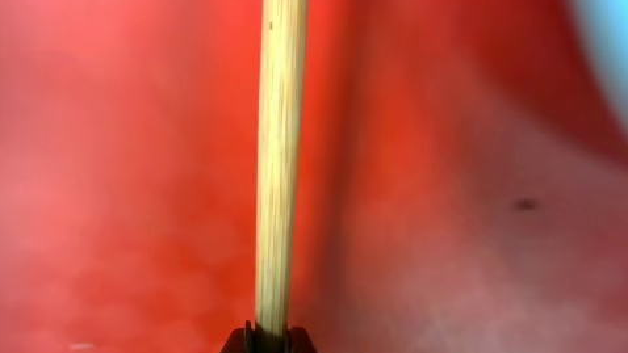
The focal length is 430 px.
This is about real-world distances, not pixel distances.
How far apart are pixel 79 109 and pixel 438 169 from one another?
0.084m

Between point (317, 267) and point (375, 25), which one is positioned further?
point (317, 267)

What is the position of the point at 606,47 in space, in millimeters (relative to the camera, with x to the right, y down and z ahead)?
(61, -27, 97)

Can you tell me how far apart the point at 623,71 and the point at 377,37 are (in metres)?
0.054

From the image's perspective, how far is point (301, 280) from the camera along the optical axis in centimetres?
11.4

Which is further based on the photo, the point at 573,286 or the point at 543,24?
the point at 573,286

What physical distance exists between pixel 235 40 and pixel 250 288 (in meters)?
0.064

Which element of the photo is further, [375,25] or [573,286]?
[573,286]

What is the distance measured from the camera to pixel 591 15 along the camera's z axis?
0.094 m

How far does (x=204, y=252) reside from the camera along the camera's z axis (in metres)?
0.109

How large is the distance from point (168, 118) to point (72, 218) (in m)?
0.038

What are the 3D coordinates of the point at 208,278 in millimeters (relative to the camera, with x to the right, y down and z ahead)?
(-29, 28, 112)

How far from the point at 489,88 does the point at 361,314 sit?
0.218 ft

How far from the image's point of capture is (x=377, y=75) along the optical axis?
0.313 feet

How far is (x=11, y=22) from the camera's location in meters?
0.085

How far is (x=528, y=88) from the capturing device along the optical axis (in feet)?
0.325

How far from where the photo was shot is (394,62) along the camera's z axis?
9.5 cm

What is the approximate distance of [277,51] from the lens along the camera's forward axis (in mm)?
78

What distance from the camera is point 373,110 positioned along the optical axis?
98 millimetres

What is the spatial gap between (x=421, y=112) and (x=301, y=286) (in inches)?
2.13

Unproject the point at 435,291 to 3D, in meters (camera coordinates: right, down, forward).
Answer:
(0.033, 0.032, 0.118)
